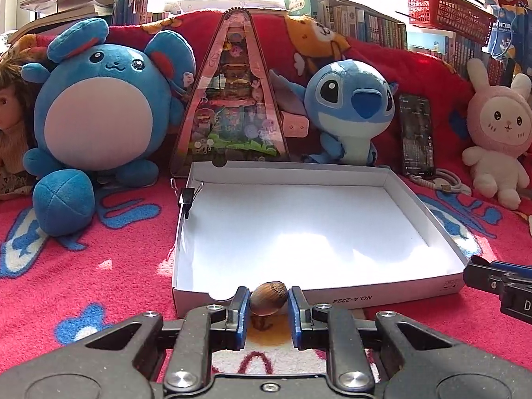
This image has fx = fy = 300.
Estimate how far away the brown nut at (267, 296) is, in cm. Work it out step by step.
Physical size ≈ 1.7 cm
Edges: (266, 282), (270, 314)
Size in pixels = √((270 - 266)² + (314 - 282)²) = 32 px
Distance = focal length · physical size / size in pixels = 300 · 1.7 / 32 = 15.9 cm
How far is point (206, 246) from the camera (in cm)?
29.7
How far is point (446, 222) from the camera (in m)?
0.39
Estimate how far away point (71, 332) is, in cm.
19.4
